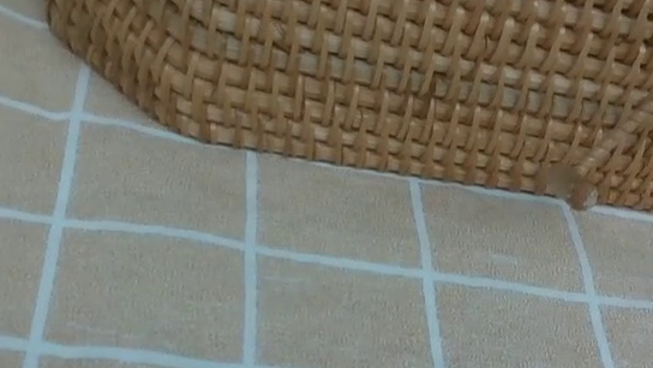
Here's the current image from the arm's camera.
[request] The surface at (x=55, y=310) or the surface at (x=397, y=260), farther from camera?
a: the surface at (x=55, y=310)
b: the surface at (x=397, y=260)
[reply] b
[request] How far back from the lens is the basket at (x=475, y=3)?
a: 26.3cm
b: 48.0cm
[reply] a
[request] How far does the surface at (x=359, y=289) lie from the point of view of this shot?
a: 17.2cm
b: 10.5cm
c: 28.0cm
d: 6.5cm
[reply] c
[request] Depth to the surface at (x=247, y=88), please.
a: 56.2cm
b: 28.1cm
c: 112.5cm
d: 14.0cm
[reply] b
[request] Is the surface at (x=563, y=176) at a shallower depth than the surface at (x=135, y=255)?
a: No
b: Yes
[reply] a
[request] The surface at (x=55, y=310) is how far from the basket at (x=475, y=3)?
a: 12.3cm
b: 25.2cm
c: 17.6cm
[reply] a
